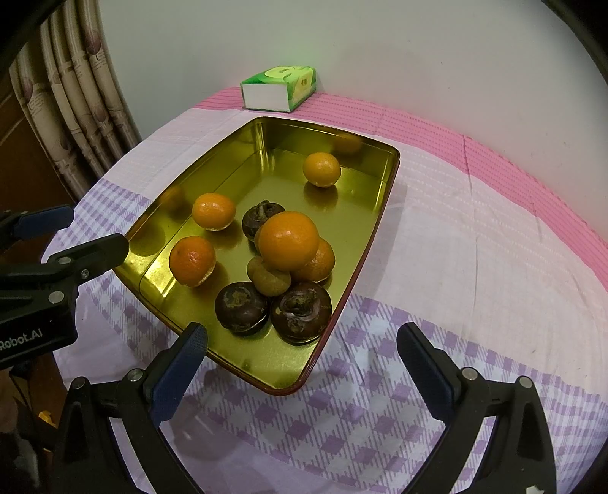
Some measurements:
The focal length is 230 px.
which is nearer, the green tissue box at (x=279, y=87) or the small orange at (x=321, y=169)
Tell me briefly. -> Closer: the small orange
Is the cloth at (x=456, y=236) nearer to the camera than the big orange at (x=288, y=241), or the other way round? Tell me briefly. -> The big orange is closest.
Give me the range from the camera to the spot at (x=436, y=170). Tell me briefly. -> It's roughly 10.3 in from the lens.
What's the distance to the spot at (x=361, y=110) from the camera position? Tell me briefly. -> Somewhere near 14.1 in.
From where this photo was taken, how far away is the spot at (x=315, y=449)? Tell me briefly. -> Maybe 4.7 in.
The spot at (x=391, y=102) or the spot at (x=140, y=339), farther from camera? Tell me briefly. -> The spot at (x=391, y=102).
